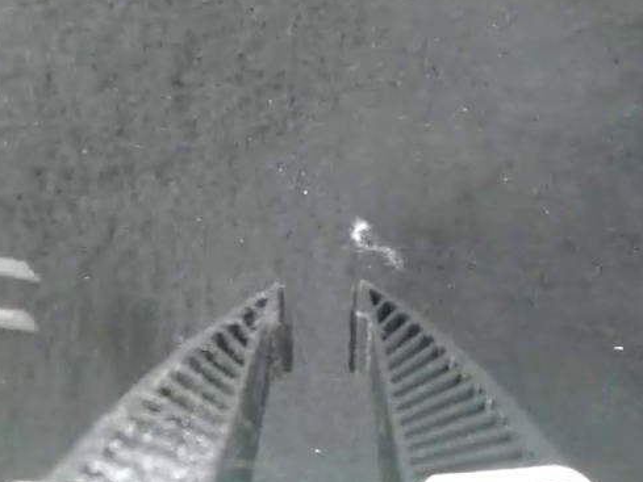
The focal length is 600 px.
Query: Is the point at [345, 67] less than 300 millimeters from the camera? (yes/no)
Result: Yes.
Query: The point at [15, 63] — depth? Report lengths in millimeters. Tell me briefly.
Result: Approximately 190 millimeters.
Query: How far from the point at [505, 451] is the point at [345, 67]? Report lengths in millimeters. Tell me briefly.
Result: That's roughly 123 millimeters.
